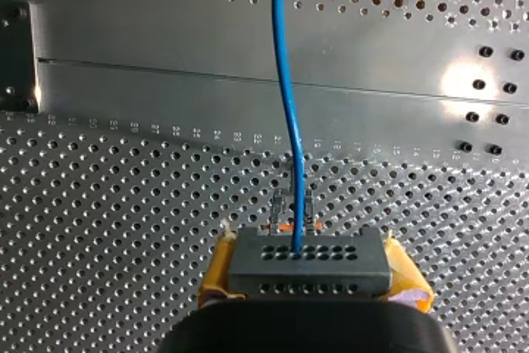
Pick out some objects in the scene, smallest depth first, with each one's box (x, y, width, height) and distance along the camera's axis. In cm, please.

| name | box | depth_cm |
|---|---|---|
| black screw | [7, 7, 21, 14] | 39.4 |
| black screw | [16, 97, 21, 13] | 41.9 |

